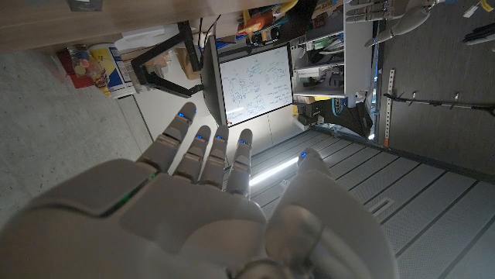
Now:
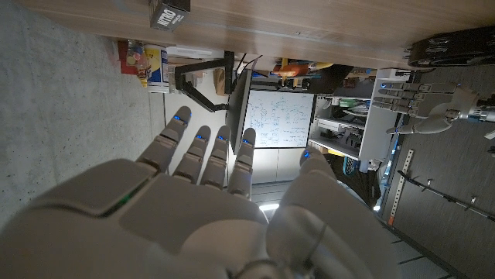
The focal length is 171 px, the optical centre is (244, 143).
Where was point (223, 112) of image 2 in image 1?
[200, 94]
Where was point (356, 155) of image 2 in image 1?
[342, 93]
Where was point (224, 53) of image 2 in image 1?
[178, 27]
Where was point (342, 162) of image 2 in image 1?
[330, 105]
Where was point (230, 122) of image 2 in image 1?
[209, 101]
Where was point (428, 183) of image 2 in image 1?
[414, 95]
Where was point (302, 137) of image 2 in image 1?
[287, 94]
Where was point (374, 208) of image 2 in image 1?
[369, 138]
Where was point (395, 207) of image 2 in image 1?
[388, 129]
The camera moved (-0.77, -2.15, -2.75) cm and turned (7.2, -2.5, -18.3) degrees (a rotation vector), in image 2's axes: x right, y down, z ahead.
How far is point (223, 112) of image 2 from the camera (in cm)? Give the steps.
Match in image 1: (200, 94)
Lens distortion: small
Corrected for the turn = (200, 94) rotated by (-7.2, 2.5, 18.3) degrees = (223, 107)
Shift in y = 107 - 112 = -5 px, too small to triangulate
Depth by eye ≈ 242.7 cm
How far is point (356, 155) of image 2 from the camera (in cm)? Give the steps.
Match in image 1: (342, 93)
Lens distortion: small
Corrected for the turn = (342, 93) rotated by (-7.2, 2.5, 18.3) degrees = (358, 149)
Shift in y = 149 - 155 = -6 px, too small to triangulate
Depth by eye ≈ 205.8 cm
